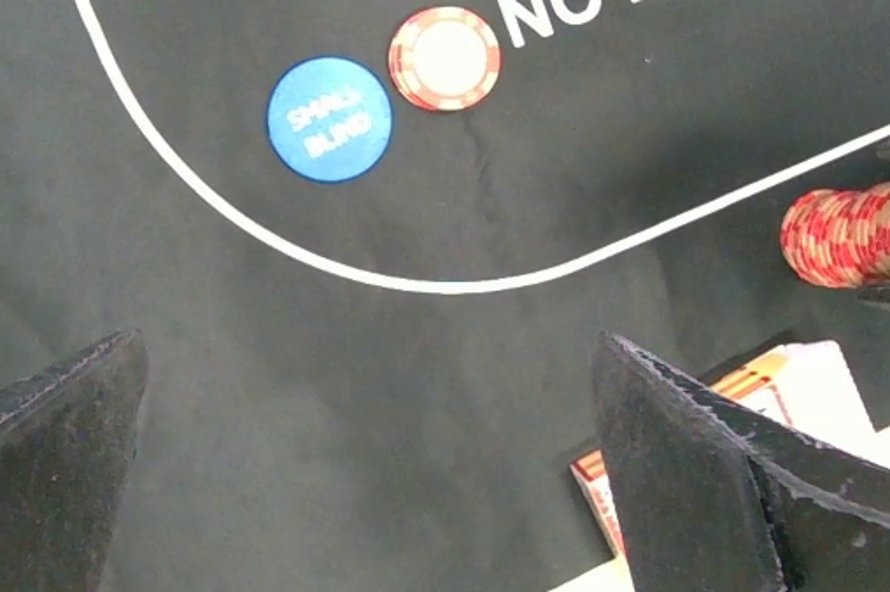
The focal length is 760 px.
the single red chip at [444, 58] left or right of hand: Right
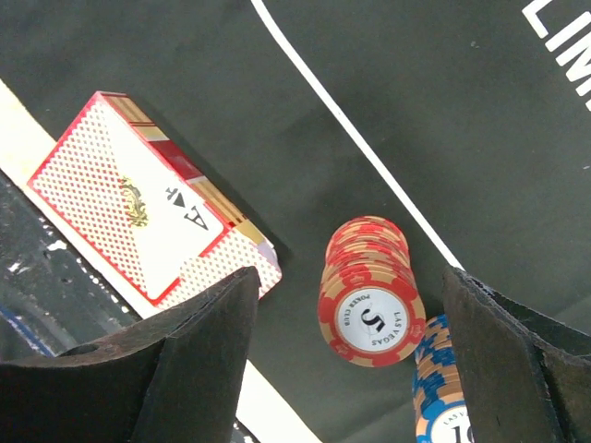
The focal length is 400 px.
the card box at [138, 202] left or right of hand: Left
